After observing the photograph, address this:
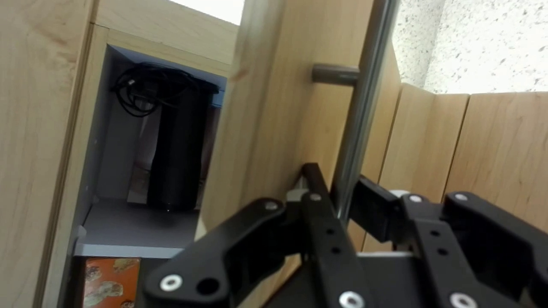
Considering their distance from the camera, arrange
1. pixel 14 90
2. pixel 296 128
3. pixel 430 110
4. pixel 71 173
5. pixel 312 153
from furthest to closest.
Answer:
pixel 430 110 > pixel 71 173 > pixel 14 90 > pixel 312 153 > pixel 296 128

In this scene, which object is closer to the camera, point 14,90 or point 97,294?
point 14,90

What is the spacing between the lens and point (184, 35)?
0.361 m

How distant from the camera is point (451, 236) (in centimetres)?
9.3

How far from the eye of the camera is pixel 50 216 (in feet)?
1.102

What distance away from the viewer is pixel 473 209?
11.4 centimetres

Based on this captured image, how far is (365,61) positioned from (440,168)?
1.450ft

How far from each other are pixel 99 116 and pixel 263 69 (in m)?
0.372

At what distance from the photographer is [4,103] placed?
302 mm

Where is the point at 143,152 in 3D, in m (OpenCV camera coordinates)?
(-0.243, -0.003, 0.577)

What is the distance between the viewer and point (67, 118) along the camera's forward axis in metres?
0.325

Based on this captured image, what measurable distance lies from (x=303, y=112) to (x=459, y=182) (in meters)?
0.423

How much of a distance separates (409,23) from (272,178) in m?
0.912

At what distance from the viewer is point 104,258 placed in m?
0.430

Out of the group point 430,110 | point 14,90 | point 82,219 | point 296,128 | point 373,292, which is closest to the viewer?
point 373,292

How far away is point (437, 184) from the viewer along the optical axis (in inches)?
19.96

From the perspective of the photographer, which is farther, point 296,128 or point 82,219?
point 82,219

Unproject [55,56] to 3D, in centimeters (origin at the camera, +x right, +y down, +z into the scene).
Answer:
(-21.8, -9.7, 31.1)

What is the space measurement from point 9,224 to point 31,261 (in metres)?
0.047

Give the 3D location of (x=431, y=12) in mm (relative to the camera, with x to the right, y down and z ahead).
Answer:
(449, -410, 905)

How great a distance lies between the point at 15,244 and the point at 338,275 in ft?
1.260

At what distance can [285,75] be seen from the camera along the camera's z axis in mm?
130

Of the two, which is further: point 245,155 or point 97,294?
point 97,294
